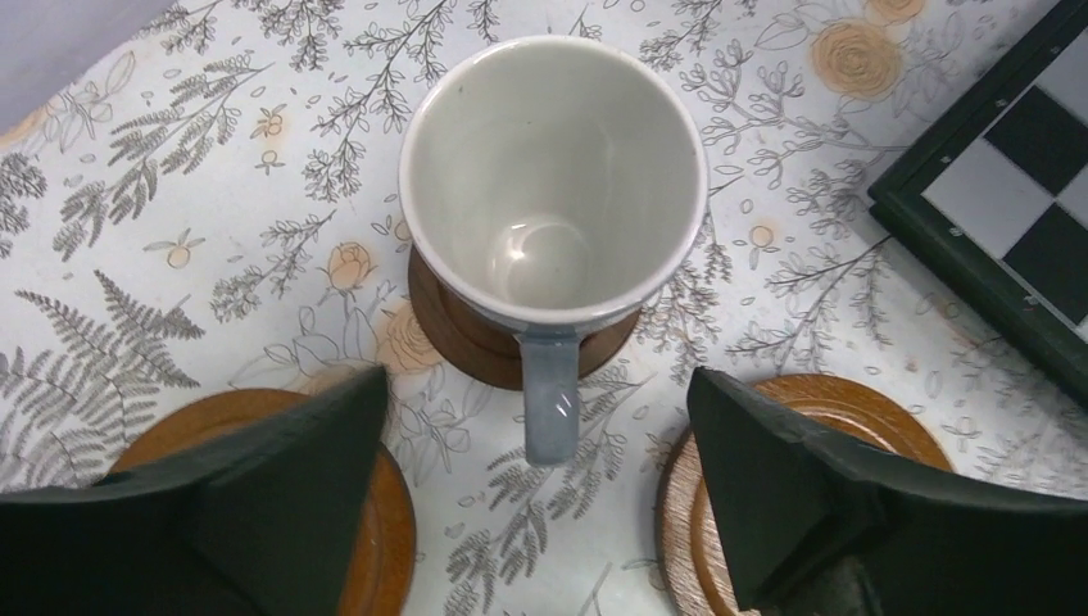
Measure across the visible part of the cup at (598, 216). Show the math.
True size ≈ 6.2 cm
Edge pixels: (455, 292), (705, 161)
Apparent size = sqrt((705 - 455)^2 + (292 - 161)^2) = 282 px
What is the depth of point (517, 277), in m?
0.20
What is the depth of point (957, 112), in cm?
21.1
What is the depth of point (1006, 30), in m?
0.25
